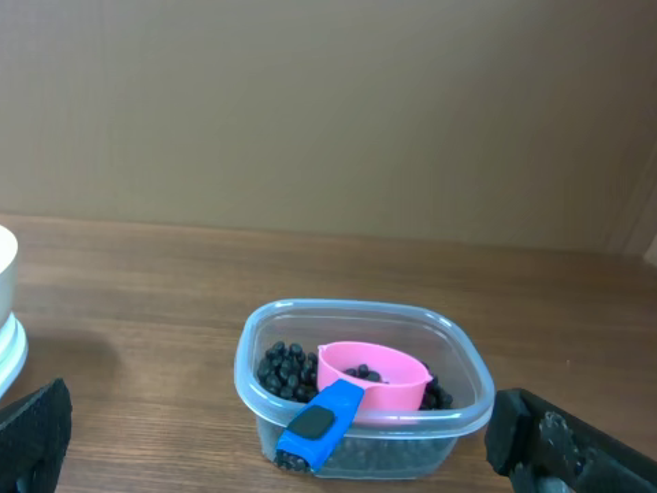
Prompt: Work out how far the spot at <463, 55> is from the camera's viewpoint.
Response: 553 mm.

Prompt: Work out how far the spot at <132, 334> is from the camera's viewpoint.
Response: 390 mm.

Prompt: Work out how far the spot at <7, 217> is from the camera's viewpoint.
Response: 579 mm.

